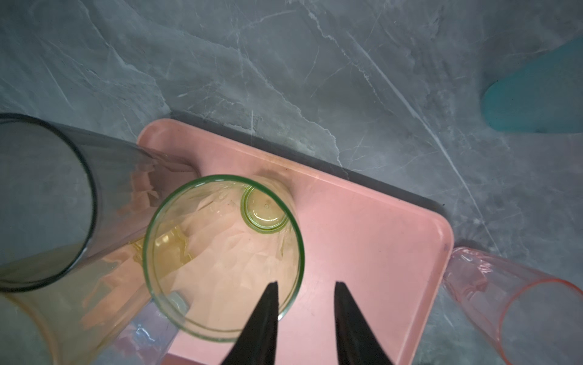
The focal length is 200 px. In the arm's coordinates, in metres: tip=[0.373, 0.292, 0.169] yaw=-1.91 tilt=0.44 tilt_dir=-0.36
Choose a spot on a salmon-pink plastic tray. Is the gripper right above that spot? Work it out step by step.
Salmon-pink plastic tray: at (379, 244)
Where the gripper would land: (301, 278)
Error right in the image: about 0.097 m
Error up in the image: about -0.028 m (measured parallel to the ground, though from here the point appears above the landing spot)
Image right, in the arm's axes = (cos(yaw), sin(yaw)) = (cos(-1.91), sin(-1.91)) = (-0.333, -0.943)
Image up, in the arm's axes = (-sin(yaw), cos(yaw)) = (0.943, -0.333)
Move = error right * image right + error up * image up = 0.097 * (-0.333, -0.943) + (-0.028) * (0.943, -0.333) = (-0.059, -0.082) m
Goal = tip + move = (0.373, 0.292) + (-0.059, -0.082) = (0.314, 0.210) m
Distance to move = sqrt((-0.059)^2 + (-0.082)^2) = 0.101 m
Lined up (within 0.02 m)? 0.101 >= 0.02, so no
